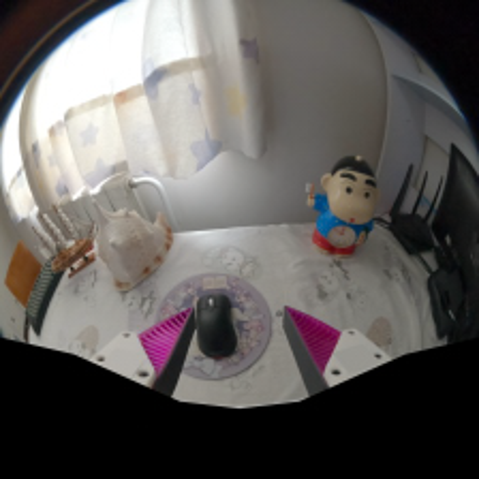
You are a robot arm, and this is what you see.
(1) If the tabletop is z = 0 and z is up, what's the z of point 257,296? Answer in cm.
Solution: around 0.0 centimetres
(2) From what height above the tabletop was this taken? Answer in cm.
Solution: around 33.9 centimetres
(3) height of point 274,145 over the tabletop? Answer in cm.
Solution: around 12.9 centimetres
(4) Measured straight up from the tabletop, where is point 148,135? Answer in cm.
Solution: around 24.2 centimetres
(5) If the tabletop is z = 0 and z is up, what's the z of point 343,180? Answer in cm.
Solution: around 18.8 centimetres
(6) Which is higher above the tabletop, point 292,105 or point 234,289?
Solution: point 292,105
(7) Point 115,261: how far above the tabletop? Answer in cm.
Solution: around 8.6 centimetres
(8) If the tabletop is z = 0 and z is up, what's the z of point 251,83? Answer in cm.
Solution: around 34.8 centimetres
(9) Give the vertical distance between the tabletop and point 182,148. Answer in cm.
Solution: around 19.3 centimetres
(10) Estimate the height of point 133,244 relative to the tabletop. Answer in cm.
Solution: around 9.1 centimetres
